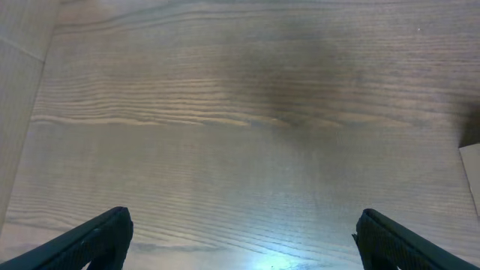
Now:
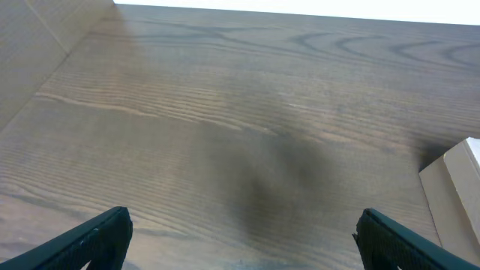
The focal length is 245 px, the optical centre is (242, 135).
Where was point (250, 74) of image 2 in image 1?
[245, 48]
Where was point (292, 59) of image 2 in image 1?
[292, 15]
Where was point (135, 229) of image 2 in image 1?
[167, 247]
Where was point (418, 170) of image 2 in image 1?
[459, 144]
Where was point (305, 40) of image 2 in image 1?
out of view
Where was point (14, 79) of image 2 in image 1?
[3, 112]
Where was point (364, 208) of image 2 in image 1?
[394, 198]
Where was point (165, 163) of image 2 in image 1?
[178, 176]
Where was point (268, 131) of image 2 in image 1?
[278, 121]
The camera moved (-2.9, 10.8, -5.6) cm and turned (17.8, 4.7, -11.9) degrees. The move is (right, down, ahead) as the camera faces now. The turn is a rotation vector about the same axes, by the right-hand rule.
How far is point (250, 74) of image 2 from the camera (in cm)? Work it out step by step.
Match in image 1: (245, 48)
Lens distortion: small
Without the rotation = (245, 48) rotated by (-17.8, -4.7, 11.9) degrees = (234, 127)
Parallax in y = 127 - 74 = 53 px
Pixels from centre = 127 - 135 = -8 px
Depth = (focal length × move down - pixels from centre × move ahead) / parallax = (245 × 10.8 - (-8) × (-5.6)) / 53 = (2646 - 44.8) / 53 = 2601.2 / 53 = 49.1 cm
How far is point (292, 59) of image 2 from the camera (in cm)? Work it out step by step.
Match in image 1: (292, 15)
Lens distortion: small
Without the rotation = (292, 15) rotated by (-17.8, -4.7, 11.9) degrees = (282, 109)
Parallax in y = 109 - 59 = 50 px
Pixels from centre = 109 - 135 = -26 px
Depth = (focal length × move down - pixels from centre × move ahead) / parallax = (245 × 10.8 - (-26) × (-5.6)) / 50 = (2646 - 145.6) / 50 = 2500.4 / 50 = 50.0 cm
